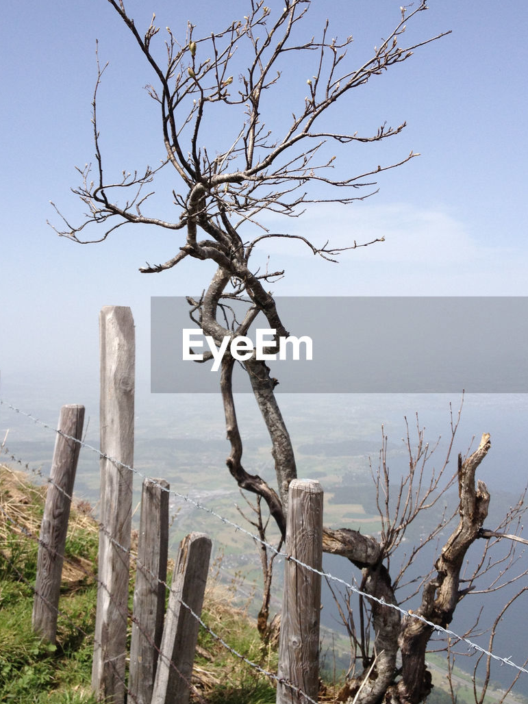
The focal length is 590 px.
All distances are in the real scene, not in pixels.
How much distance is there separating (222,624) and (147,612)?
304cm

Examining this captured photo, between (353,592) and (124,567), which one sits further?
(353,592)

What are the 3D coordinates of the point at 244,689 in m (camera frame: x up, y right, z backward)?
(-2.48, -0.14, -4.34)

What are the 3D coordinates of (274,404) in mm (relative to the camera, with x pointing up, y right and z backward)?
(-481, 99, -5413)

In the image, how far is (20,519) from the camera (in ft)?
21.7

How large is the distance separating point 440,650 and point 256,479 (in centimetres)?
214

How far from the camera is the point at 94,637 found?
4.15 meters

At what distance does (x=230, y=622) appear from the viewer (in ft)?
20.9

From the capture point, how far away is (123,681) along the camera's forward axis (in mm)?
3688

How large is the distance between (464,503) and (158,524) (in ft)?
8.00

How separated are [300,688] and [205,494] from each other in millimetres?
37187

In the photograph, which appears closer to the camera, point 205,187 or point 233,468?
point 205,187

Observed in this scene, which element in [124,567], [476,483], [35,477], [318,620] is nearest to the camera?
[318,620]

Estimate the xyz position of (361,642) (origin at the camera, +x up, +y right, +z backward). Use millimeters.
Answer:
(-2692, 904, -5498)

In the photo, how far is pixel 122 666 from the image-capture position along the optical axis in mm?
3729

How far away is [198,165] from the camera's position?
4.44 meters

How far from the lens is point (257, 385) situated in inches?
213

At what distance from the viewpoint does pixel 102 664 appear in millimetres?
3704

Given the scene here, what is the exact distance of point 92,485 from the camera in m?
53.2

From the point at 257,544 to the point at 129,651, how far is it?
1532 mm

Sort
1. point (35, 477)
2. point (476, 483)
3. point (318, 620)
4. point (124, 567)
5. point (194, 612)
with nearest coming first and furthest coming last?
point (318, 620) → point (194, 612) → point (124, 567) → point (476, 483) → point (35, 477)

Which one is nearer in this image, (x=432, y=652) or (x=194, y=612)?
(x=194, y=612)

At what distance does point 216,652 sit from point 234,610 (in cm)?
156
